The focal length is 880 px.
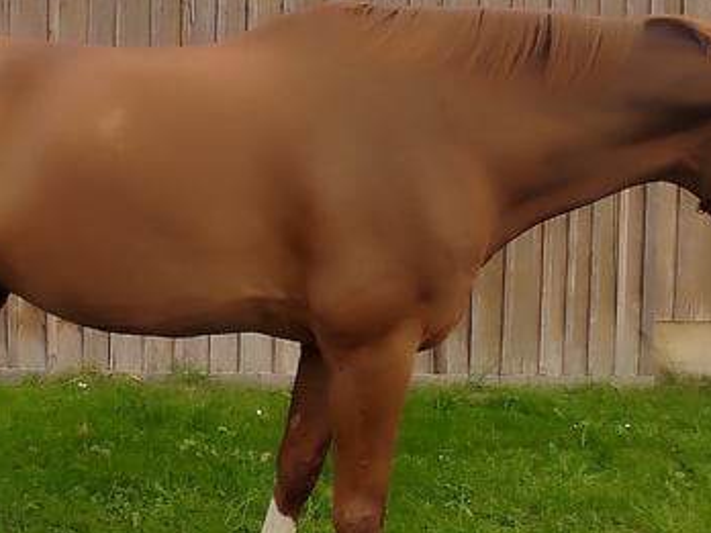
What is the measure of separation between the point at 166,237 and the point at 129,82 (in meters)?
0.46

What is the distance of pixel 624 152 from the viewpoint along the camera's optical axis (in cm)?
245

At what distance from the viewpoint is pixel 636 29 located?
2.45 metres

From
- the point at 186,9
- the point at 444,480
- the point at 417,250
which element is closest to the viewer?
the point at 417,250

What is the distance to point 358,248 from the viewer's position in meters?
2.29

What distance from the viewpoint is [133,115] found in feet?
7.80

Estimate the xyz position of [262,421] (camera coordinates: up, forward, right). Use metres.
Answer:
(-0.78, 4.33, -0.47)

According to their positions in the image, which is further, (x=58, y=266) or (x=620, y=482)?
(x=620, y=482)

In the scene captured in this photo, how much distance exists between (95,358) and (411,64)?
9.91ft

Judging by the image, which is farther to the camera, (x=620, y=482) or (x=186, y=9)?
(x=186, y=9)

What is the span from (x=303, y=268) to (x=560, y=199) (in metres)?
0.74

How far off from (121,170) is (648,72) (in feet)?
4.66

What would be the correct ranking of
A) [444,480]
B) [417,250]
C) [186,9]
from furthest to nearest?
[186,9] → [444,480] → [417,250]

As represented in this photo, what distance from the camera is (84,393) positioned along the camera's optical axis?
443 cm

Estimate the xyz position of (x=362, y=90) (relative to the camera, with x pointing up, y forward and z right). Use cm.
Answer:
(47, 238, 1)

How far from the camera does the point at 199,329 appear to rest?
2480 millimetres

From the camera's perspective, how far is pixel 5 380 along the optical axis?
464 centimetres

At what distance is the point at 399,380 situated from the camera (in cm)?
234

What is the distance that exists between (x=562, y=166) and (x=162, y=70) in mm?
1132

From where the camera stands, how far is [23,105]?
2.45 metres

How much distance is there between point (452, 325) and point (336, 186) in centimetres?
50

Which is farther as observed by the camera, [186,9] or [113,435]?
[186,9]

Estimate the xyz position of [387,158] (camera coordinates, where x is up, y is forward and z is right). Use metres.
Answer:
(0.28, 2.32, 0.08)
